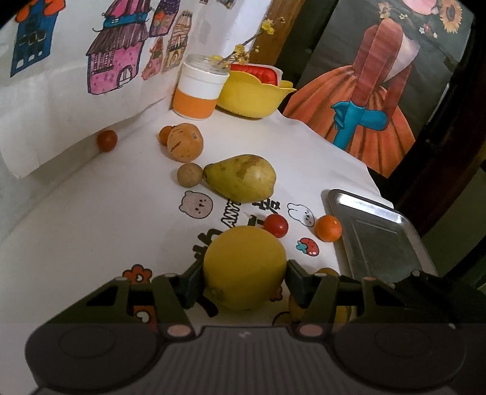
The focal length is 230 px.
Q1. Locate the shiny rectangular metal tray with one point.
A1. (377,231)

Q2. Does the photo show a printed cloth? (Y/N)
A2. Y

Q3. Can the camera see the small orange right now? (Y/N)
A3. Y

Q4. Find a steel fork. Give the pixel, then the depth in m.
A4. I don't see any steel fork in this image.

